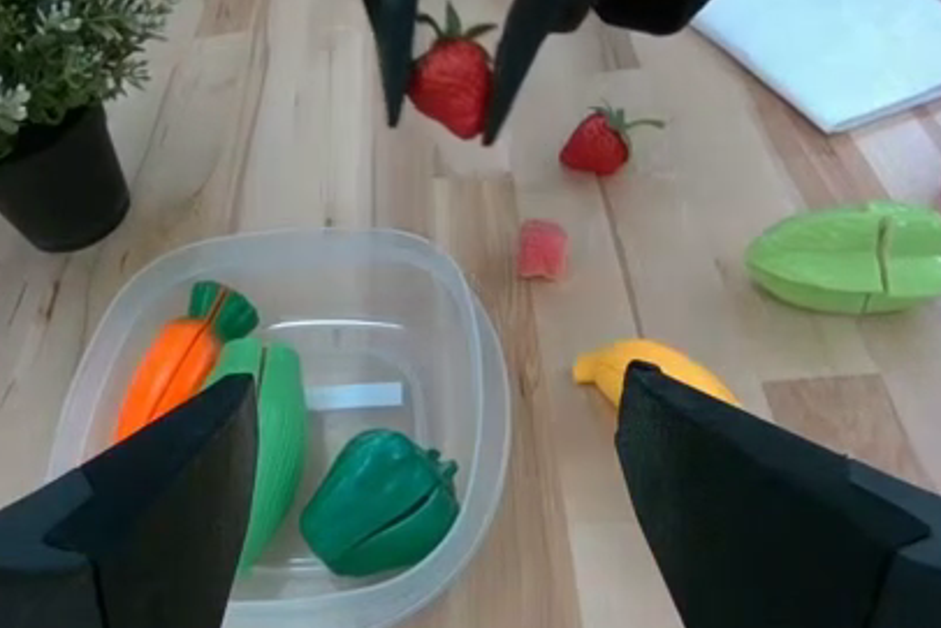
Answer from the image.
Measured side to side, is the dark green pepper located at 378,520 larger than 4 inches? Return a boolean. Answer: false
